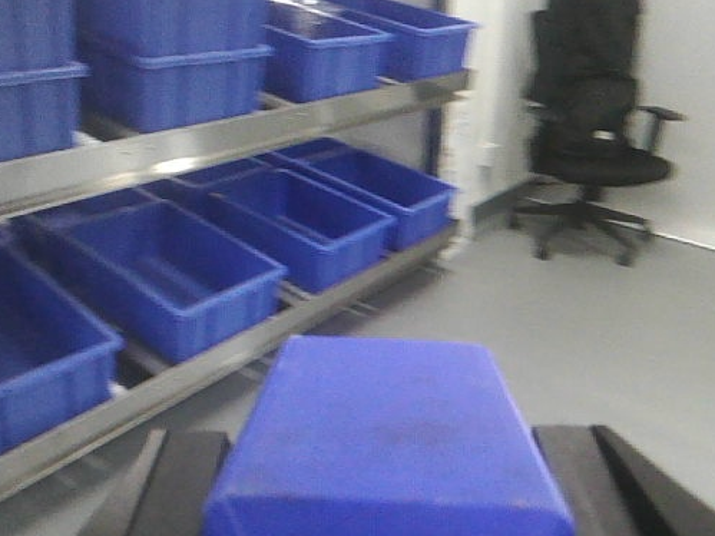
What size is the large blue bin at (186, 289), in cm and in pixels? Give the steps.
Physical span ≈ 50.1 cm
Opposite edges: (77, 224), (247, 326)
Span in pixels = √((247 − 77)² + (326 − 224)²) = 198 px
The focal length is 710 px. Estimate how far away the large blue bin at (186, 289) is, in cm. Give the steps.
Depth = focal length × physical span / span in pixels = 710 × 50.1 / 198 = 179.7 cm
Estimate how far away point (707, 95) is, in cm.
330.3
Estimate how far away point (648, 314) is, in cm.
261.5
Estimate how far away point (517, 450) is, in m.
0.090
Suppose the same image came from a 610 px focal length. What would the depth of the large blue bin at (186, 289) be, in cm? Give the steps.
Depth = focal length × physical span / span in pixels = 610 × 50.1 / 198 = 154.3 cm
